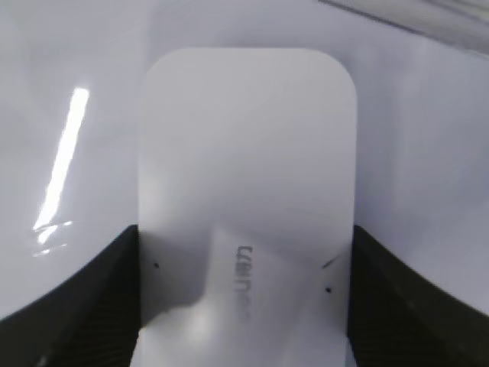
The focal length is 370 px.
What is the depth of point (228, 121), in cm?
10.3
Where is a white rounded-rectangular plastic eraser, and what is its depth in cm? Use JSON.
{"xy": [248, 139], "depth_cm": 10.3}
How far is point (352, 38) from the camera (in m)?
0.127
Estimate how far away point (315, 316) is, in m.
0.106
